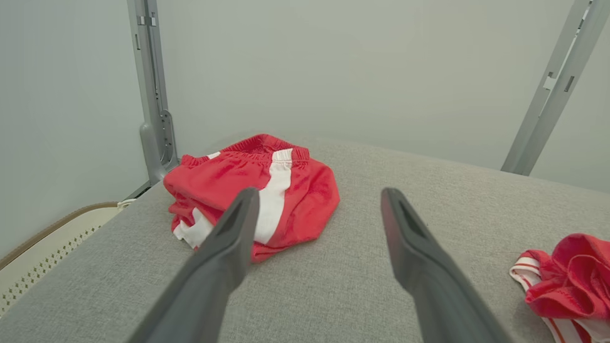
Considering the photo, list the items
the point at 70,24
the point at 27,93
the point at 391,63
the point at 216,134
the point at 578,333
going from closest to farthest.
the point at 578,333
the point at 27,93
the point at 70,24
the point at 391,63
the point at 216,134

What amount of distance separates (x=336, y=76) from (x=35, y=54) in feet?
1.964

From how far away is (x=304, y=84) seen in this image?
0.800 meters

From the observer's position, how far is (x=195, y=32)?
2.640 feet

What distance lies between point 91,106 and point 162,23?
0.325 meters

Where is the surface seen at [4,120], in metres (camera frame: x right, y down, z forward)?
(-0.476, -0.081, 0.467)

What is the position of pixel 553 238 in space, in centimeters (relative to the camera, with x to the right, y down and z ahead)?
(27.8, 7.5, 33.0)

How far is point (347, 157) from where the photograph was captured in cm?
47.1

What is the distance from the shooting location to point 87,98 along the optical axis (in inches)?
24.12

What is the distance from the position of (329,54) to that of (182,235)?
0.608 meters

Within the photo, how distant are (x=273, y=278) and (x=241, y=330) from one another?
50 mm

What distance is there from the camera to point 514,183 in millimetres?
452

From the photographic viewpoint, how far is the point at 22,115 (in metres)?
0.494

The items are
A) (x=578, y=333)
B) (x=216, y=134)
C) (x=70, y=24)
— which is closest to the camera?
(x=578, y=333)

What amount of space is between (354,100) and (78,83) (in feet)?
1.978

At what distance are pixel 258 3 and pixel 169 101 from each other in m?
0.391

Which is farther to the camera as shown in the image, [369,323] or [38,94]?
[38,94]

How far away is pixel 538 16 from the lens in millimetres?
629

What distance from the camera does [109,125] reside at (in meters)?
0.684

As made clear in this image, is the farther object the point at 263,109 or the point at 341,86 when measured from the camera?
the point at 263,109

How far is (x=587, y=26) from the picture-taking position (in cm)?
61.6

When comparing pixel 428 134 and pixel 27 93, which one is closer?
pixel 27 93

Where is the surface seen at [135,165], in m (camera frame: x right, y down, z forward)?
(-0.440, -0.016, 0.788)
